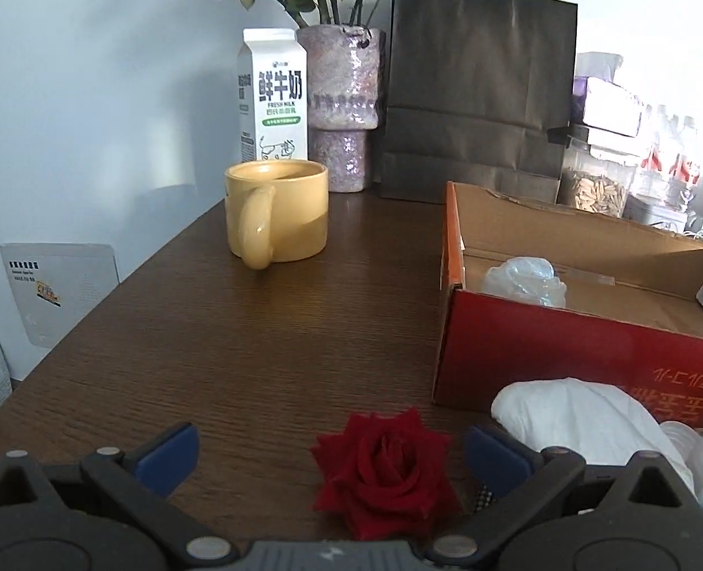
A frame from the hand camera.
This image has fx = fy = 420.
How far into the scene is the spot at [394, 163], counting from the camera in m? 0.561
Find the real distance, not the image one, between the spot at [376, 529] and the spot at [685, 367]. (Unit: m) 0.180
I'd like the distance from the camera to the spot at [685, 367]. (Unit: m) 0.169
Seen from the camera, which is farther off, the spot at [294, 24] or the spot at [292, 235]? spot at [294, 24]
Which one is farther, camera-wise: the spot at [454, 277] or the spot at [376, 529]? spot at [454, 277]
